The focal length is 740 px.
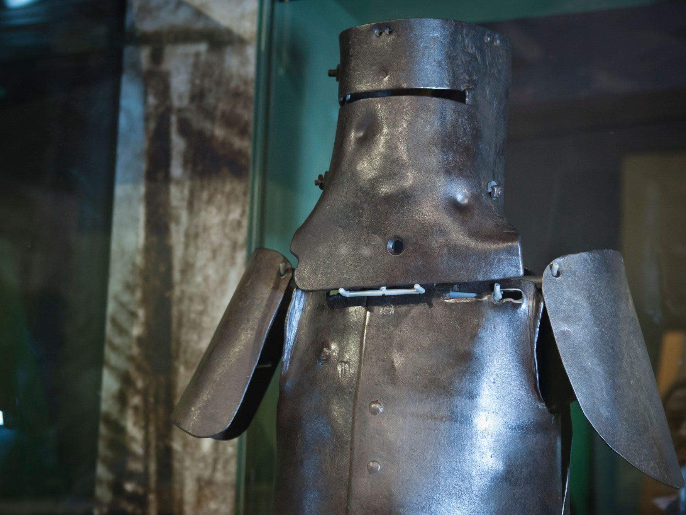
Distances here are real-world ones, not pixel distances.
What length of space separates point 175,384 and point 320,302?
0.86 m

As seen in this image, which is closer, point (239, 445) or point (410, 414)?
point (410, 414)

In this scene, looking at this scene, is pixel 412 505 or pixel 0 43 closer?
pixel 412 505

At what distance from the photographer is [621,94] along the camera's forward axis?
2.00 metres

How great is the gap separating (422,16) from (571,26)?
42 centimetres

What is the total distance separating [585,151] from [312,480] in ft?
3.97

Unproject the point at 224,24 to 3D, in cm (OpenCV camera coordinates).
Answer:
(-36, -71, 224)

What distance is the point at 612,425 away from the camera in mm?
1224

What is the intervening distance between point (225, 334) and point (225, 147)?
88 centimetres

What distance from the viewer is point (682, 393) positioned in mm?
1907

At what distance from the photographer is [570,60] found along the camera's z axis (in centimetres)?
205

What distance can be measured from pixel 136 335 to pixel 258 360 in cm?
84

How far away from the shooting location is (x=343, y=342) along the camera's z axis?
4.47 feet

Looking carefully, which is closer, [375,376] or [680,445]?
[375,376]

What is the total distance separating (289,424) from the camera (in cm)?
137

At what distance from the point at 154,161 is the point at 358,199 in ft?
3.28

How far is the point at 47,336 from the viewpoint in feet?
6.48

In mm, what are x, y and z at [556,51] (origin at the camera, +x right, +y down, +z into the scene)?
(593, -571, 2063)

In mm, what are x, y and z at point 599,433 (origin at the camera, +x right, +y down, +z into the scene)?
(422, 289, 1221)

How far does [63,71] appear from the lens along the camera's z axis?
2003 millimetres

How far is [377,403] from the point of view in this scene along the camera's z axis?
4.22 ft
